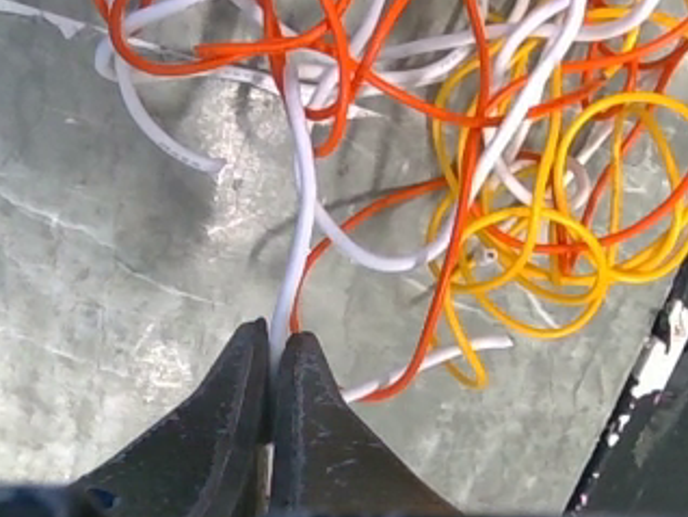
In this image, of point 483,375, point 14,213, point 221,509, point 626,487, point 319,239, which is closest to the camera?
point 221,509

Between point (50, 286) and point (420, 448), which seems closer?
point (50, 286)

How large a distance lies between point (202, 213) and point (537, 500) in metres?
0.137

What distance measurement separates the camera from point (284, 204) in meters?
0.194

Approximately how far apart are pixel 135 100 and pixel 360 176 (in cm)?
5.5

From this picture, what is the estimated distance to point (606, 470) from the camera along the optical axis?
25.5 cm

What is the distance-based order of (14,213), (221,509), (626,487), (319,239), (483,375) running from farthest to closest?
(626,487) → (483,375) → (319,239) → (14,213) → (221,509)

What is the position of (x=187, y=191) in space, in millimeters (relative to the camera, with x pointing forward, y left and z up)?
(186, 35, 15)

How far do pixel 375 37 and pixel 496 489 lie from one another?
13.8 centimetres

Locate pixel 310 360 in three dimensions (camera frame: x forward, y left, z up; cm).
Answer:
(12.5, 0.5, -1.5)

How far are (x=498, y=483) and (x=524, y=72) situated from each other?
0.123 metres

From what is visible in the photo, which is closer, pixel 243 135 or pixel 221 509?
pixel 221 509

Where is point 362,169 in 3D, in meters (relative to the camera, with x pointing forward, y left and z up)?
(0.197, -0.004, 0.021)

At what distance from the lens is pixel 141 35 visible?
17.1 centimetres

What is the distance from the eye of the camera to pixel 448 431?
0.763 ft

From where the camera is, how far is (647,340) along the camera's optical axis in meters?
0.242

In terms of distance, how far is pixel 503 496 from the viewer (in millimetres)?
248

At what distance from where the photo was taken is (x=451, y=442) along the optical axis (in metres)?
0.234

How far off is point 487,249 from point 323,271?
40mm

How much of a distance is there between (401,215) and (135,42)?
2.90 inches

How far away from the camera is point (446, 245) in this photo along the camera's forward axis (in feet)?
0.622

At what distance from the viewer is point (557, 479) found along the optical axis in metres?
0.251

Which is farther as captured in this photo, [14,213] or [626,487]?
[626,487]
